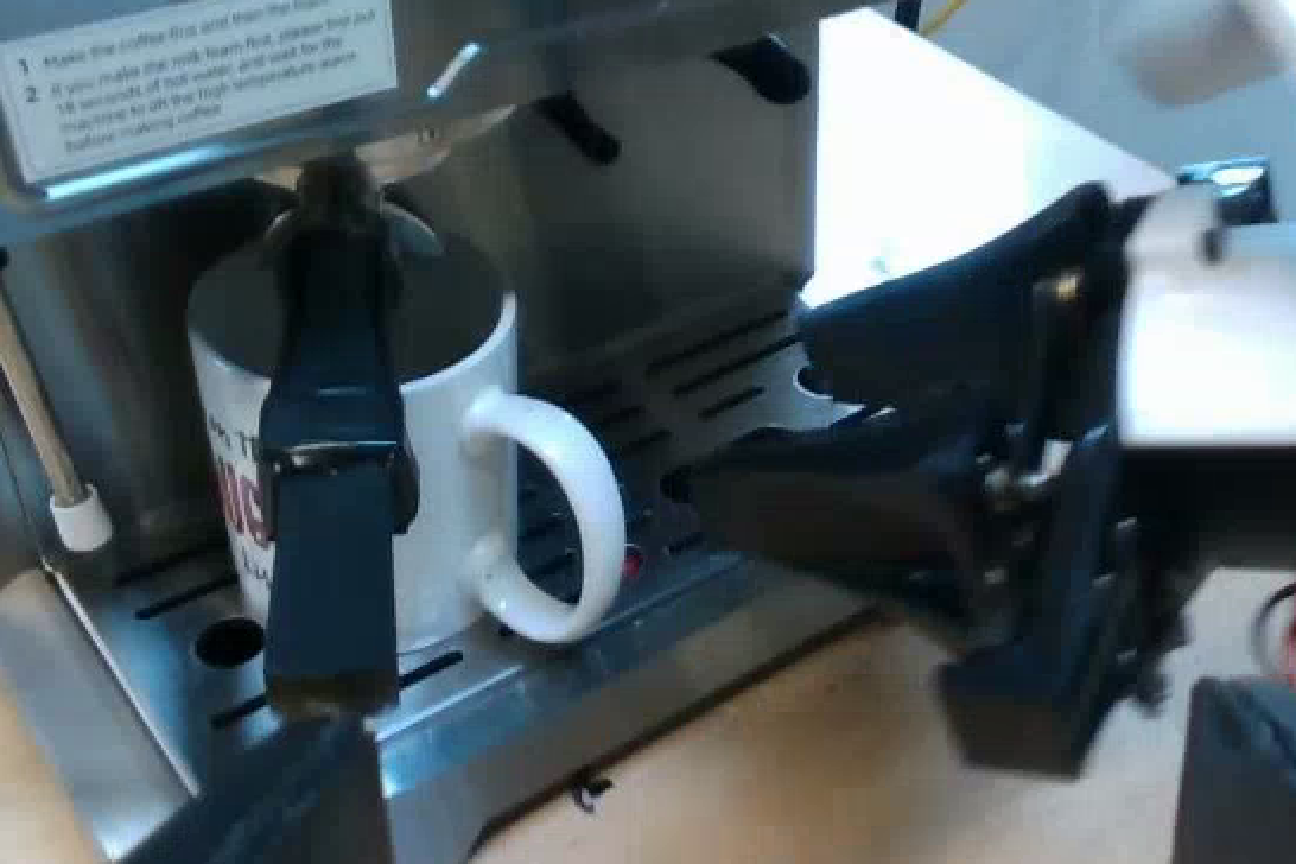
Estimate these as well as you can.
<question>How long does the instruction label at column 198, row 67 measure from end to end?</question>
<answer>69 millimeters</answer>
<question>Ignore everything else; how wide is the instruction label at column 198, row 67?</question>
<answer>24 millimeters</answer>
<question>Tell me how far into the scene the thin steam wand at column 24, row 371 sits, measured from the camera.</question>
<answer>356 millimeters</answer>
